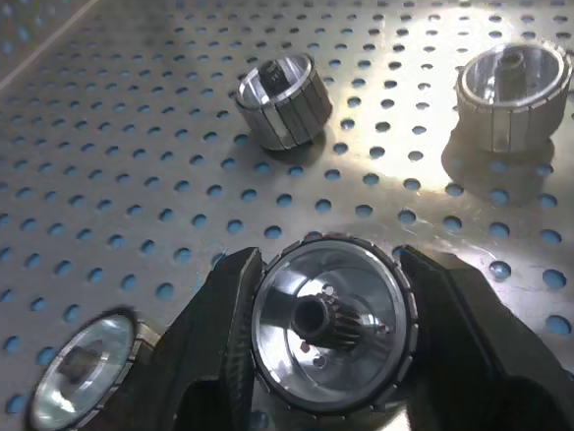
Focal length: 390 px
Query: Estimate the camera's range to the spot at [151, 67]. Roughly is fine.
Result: Somewhere near 22 cm.
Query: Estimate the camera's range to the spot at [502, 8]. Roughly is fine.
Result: Somewhere near 20 cm.
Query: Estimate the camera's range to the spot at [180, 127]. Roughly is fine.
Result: Somewhere near 19 cm.
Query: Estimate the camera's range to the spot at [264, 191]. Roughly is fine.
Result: Somewhere near 15 cm.
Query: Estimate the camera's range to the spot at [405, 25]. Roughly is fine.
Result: Somewhere near 21 cm.
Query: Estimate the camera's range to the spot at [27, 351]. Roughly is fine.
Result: Somewhere near 13 cm.
